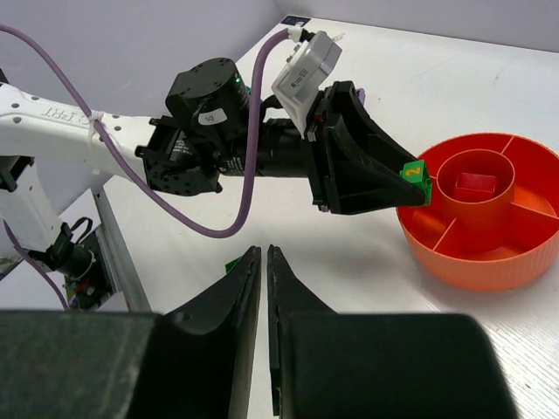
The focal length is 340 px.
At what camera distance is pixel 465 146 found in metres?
0.368

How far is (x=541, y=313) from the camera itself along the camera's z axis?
326mm

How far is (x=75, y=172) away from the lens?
90.1 cm

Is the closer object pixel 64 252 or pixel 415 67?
pixel 415 67

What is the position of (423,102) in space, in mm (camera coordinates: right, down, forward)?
(229, -179, 544)

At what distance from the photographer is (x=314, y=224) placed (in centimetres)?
51.1

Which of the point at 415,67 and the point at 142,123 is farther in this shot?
the point at 415,67

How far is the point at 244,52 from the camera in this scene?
3.234 feet

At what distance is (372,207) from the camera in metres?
0.330

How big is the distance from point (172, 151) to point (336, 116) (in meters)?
0.168

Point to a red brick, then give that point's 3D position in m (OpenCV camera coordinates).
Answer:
[476, 185], at (0.178, -0.026, 0.307)

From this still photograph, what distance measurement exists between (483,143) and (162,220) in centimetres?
57.5

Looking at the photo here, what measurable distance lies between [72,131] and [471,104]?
0.524 metres

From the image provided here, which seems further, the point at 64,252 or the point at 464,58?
the point at 64,252

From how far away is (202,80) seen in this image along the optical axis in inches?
11.41

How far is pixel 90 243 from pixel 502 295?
0.768 meters

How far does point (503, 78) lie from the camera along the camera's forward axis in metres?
0.496

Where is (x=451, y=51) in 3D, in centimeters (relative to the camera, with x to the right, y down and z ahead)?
(29.2, -27.7, 57.7)
